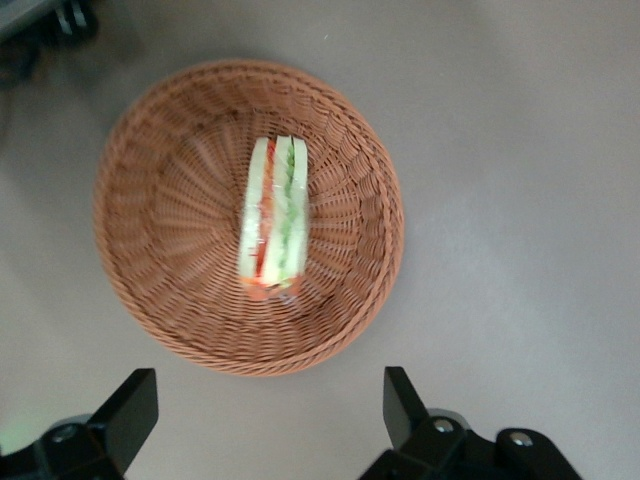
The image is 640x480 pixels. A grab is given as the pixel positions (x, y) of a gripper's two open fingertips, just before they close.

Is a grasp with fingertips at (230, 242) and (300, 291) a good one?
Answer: Yes

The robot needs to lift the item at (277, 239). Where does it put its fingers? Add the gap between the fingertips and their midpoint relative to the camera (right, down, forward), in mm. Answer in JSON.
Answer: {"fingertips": [[230, 242], [316, 242]], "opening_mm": 69, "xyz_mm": [-39, -2, 302]}

